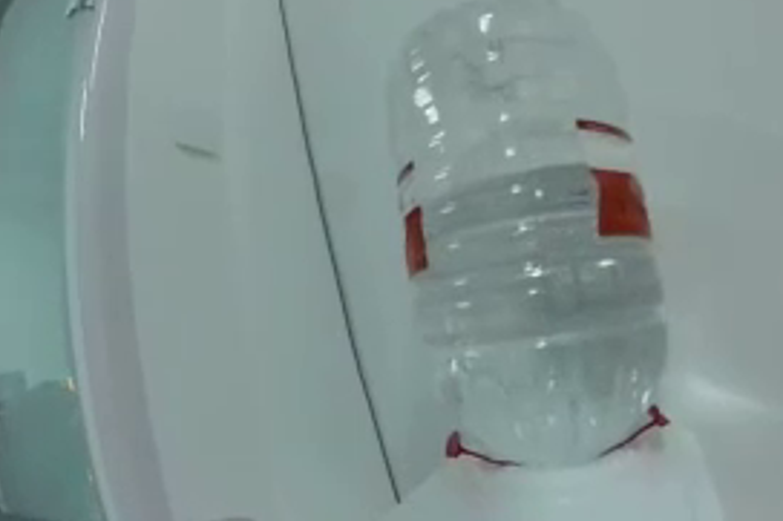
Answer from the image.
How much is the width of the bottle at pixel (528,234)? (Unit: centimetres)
22.1 centimetres
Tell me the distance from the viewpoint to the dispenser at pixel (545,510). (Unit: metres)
0.343 metres
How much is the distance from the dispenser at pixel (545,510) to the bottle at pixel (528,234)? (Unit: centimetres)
22.9 centimetres
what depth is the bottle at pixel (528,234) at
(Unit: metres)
0.339 metres
